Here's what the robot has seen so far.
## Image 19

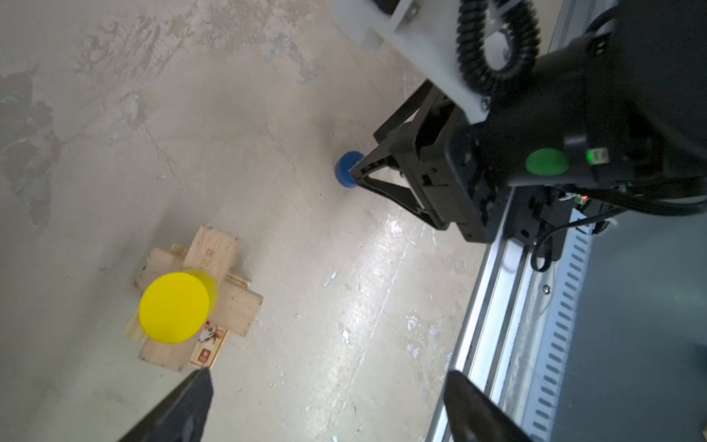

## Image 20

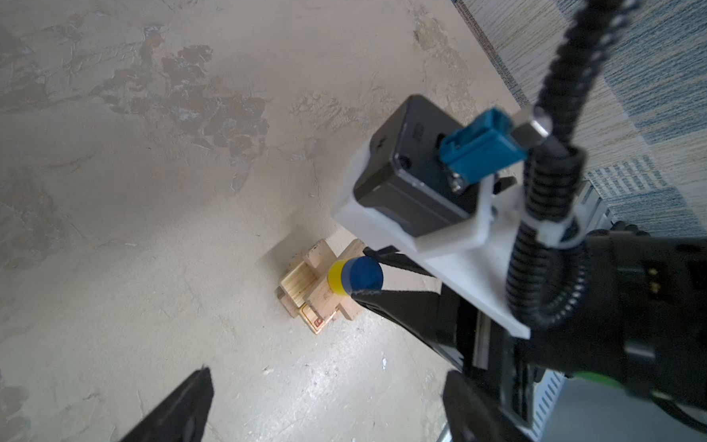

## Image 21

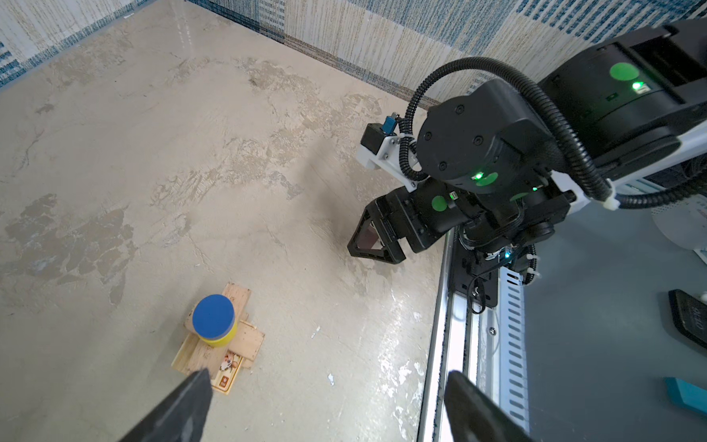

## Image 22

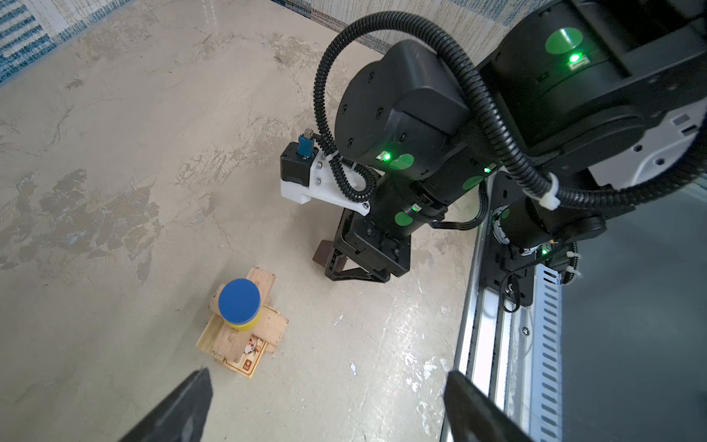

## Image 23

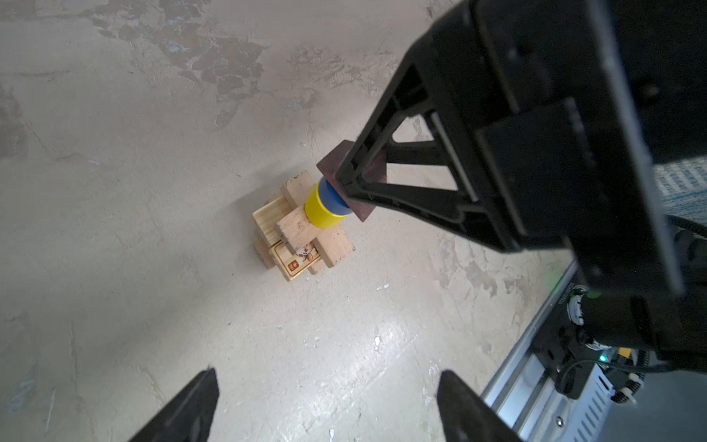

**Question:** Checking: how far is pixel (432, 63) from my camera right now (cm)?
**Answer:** 6.2

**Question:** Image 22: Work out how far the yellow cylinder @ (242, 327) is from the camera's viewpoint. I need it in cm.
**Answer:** 20.7

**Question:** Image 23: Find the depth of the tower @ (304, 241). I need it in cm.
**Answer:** 19.1

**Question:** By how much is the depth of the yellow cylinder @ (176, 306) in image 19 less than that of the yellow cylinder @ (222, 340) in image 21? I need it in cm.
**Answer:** 9.7

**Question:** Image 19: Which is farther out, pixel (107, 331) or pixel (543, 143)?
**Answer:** pixel (107, 331)

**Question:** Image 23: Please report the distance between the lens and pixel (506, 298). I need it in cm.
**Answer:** 35.2

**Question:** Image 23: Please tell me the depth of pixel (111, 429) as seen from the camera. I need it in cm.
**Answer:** 17.9

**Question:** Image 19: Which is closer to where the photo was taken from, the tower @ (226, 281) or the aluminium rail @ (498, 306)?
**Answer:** tower

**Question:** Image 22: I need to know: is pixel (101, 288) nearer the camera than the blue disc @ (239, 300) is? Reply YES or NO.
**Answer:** NO

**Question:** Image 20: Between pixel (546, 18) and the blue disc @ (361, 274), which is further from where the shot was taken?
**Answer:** pixel (546, 18)

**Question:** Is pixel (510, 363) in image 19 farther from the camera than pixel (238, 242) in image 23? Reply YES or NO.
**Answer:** YES

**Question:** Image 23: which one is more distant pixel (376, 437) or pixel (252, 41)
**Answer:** pixel (252, 41)

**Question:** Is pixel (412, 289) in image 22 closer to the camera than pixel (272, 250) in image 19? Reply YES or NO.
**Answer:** NO

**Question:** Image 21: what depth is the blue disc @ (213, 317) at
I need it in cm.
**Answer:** 20.4

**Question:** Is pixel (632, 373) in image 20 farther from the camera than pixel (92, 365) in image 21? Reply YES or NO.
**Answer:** NO

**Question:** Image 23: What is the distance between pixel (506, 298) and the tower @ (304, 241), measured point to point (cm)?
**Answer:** 28.3

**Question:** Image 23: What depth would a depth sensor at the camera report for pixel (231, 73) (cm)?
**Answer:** 27.6

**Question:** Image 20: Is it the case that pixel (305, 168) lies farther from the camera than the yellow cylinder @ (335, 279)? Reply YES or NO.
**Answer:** YES

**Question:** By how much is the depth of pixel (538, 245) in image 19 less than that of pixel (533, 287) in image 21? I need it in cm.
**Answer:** 14.3

